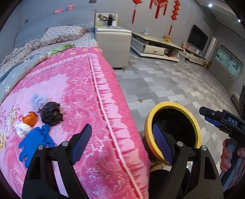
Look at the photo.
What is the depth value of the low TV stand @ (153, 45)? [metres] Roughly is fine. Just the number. 1.71
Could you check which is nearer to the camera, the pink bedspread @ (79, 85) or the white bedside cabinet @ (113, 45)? pink bedspread
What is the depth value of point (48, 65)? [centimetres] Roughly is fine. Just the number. 43
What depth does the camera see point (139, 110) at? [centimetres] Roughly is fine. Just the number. 92
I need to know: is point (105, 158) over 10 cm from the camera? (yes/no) Yes.
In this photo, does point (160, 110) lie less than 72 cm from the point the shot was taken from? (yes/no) Yes.
